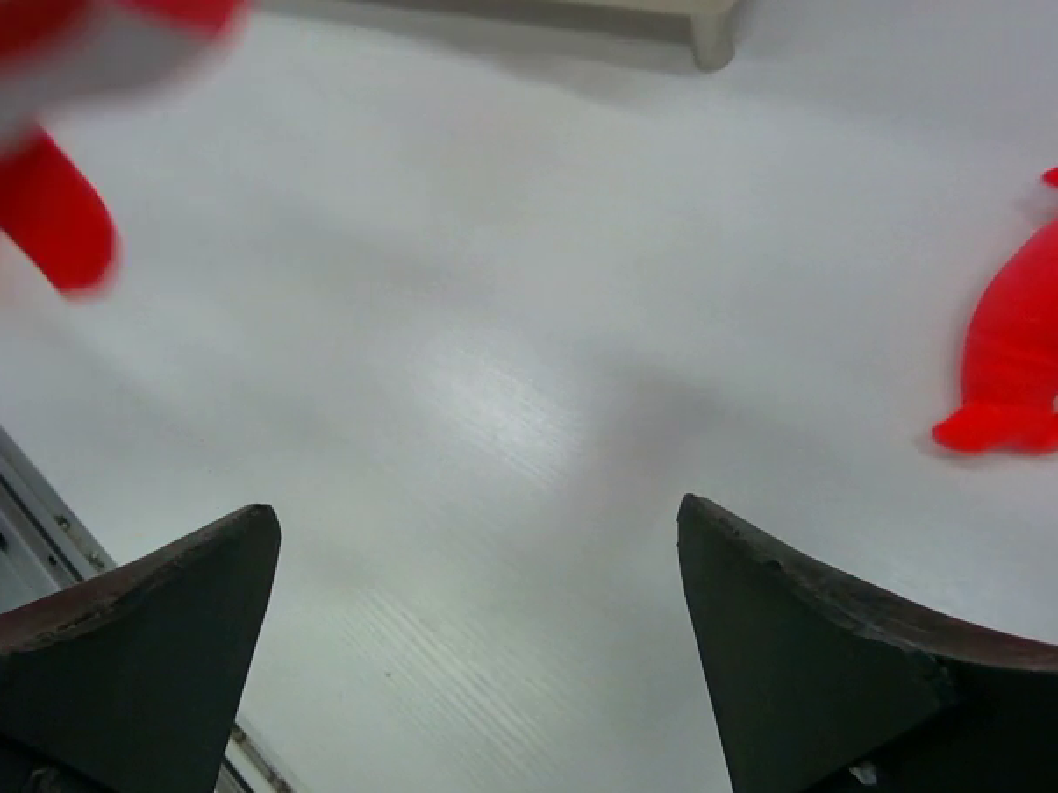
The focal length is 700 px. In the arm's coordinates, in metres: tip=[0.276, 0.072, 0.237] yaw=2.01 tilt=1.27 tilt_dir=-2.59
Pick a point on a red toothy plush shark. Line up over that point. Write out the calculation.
Red toothy plush shark: at (14, 60)
Spot straight below the gripper: (647, 616)
Offset right in the image ~ -0.074 m
Offset up in the image ~ 0.087 m
Image right, in the arm's axes = (cos(yaw), sin(yaw)) = (cos(2.01), sin(2.01)) = (-0.425, 0.905)
Image up, in the arm's axes = (-sin(yaw), cos(yaw)) = (-0.905, -0.425)
Move = offset right * image right + offset up * image up = -0.074 * (-0.425, 0.905) + 0.087 * (-0.905, -0.425) = (-0.047, -0.104) m
New position = tip + move = (0.276, 0.072) + (-0.047, -0.104) = (0.229, -0.032) m
Distance to move = sqrt((-0.047)**2 + (-0.104)**2) = 0.114 m
Already lined up (within 0.02 m)? 0.114 >= 0.02, so no
